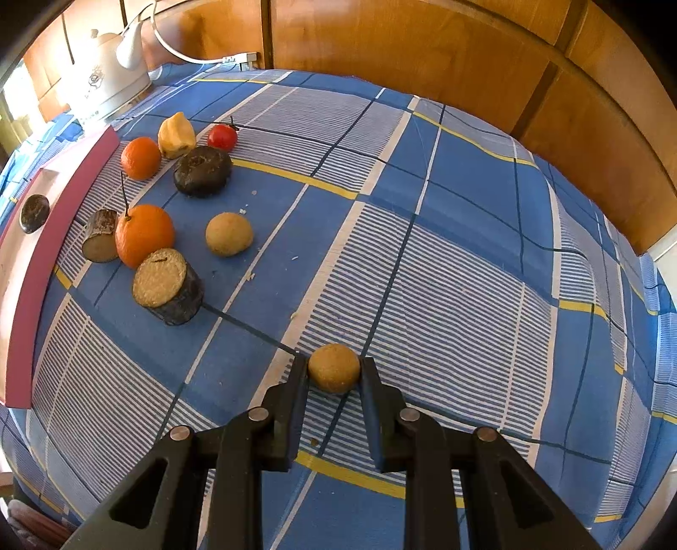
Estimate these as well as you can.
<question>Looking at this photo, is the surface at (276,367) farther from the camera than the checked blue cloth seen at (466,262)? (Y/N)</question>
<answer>N.</answer>
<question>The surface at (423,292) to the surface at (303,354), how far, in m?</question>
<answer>0.076 m.</answer>
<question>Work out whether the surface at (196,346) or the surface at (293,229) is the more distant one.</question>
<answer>The surface at (293,229).</answer>
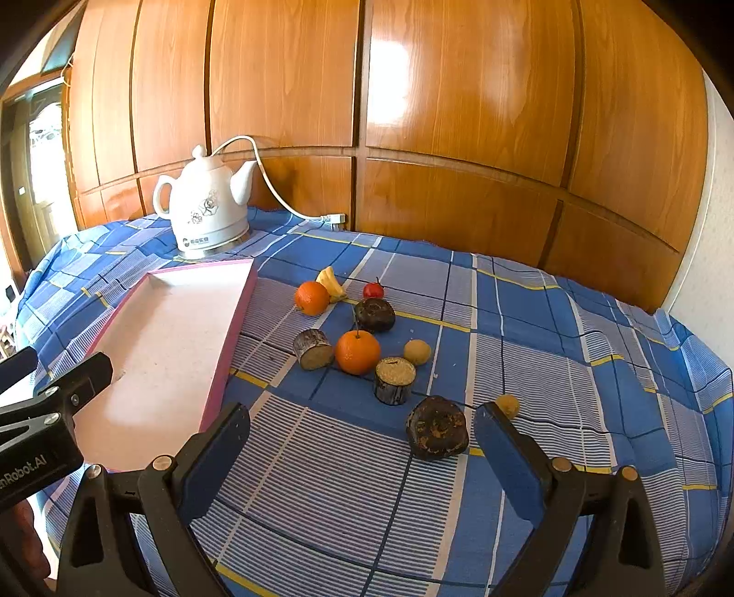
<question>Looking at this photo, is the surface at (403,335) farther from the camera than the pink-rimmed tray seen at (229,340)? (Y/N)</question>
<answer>Y.</answer>
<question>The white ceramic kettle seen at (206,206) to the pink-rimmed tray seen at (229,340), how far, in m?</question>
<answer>0.282 m.</answer>
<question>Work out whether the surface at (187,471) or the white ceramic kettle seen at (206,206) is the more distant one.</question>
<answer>The white ceramic kettle seen at (206,206).</answer>
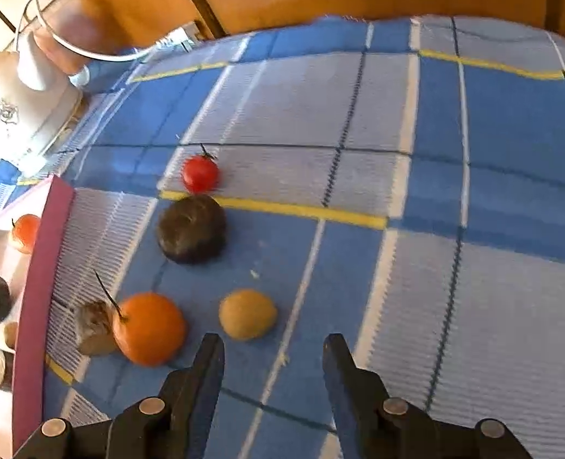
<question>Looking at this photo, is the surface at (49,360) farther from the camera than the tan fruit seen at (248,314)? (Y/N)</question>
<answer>Y.</answer>
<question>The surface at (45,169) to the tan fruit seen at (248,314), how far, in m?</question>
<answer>0.370 m.</answer>
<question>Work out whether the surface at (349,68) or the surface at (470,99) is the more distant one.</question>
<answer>The surface at (349,68).</answer>
